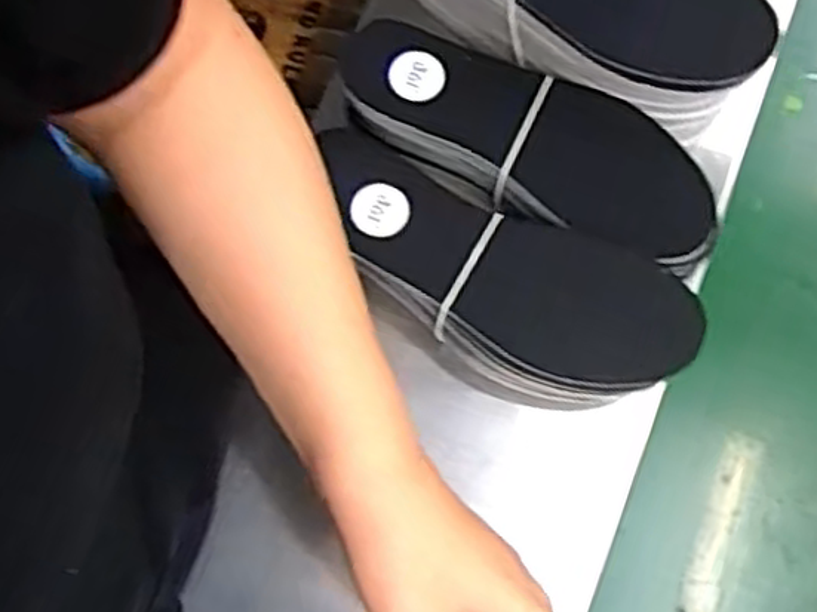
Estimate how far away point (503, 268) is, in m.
0.465
